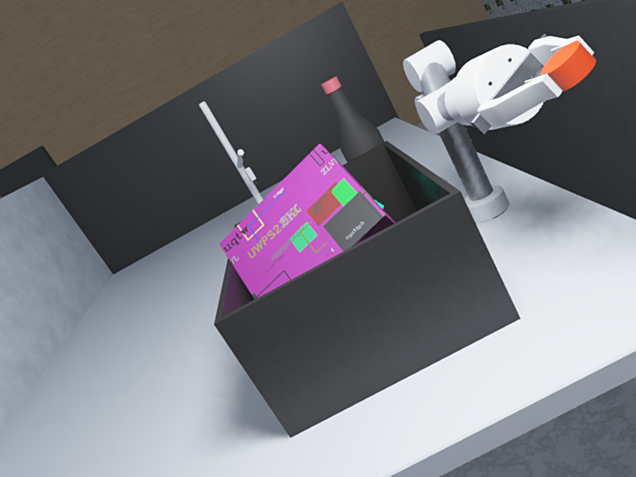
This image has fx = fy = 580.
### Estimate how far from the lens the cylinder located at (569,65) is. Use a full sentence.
Looking through the camera, the cylinder located at (569,65) is about 51 centimetres away.

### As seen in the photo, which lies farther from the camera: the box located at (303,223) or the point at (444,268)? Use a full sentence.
Comparing how far the box located at (303,223) and the point at (444,268) are from the camera, the farther is the box located at (303,223).

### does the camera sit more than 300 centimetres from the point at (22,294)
No.

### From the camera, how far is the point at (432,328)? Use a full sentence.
The point at (432,328) lies at roughly 65 centimetres from the camera.

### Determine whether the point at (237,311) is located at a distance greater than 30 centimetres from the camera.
Yes.

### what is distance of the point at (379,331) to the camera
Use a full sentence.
The distance from the camera to the point at (379,331) is 65 centimetres.

